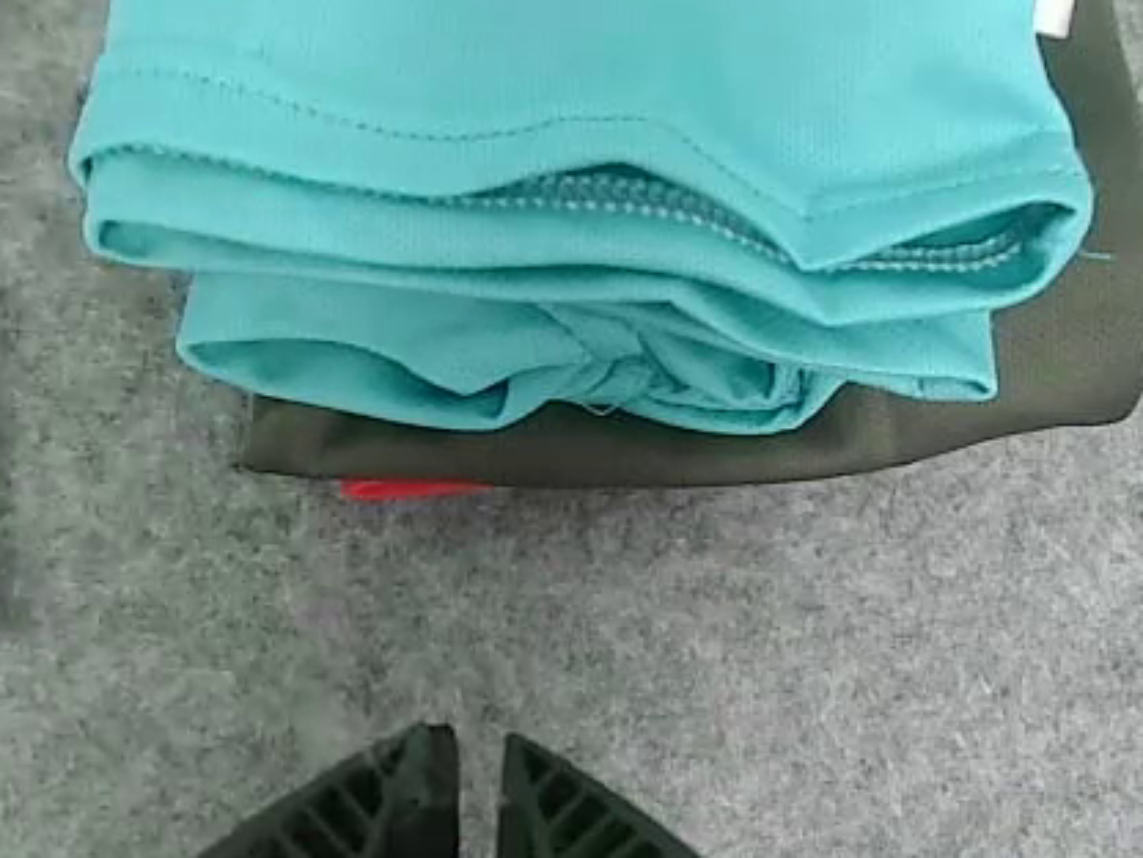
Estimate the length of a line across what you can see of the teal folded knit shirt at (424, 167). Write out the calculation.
Actual size ≈ 14.4 cm
Edges: (70, 167), (1083, 167)
Size in the image = 1083 − 70 = 1013 px
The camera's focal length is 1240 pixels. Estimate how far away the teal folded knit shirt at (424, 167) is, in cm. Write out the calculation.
Depth = focal length × actual size ÷ size in the image = 1240 × 14.4 ÷ 1013 = 17.6 cm
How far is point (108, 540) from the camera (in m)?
0.219
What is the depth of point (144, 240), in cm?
17.8
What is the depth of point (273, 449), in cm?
20.4
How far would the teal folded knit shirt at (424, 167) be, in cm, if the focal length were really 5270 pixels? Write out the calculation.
Depth = focal length × actual size ÷ size in the image = 5270 × 14.4 ÷ 1013 = 74.9 cm
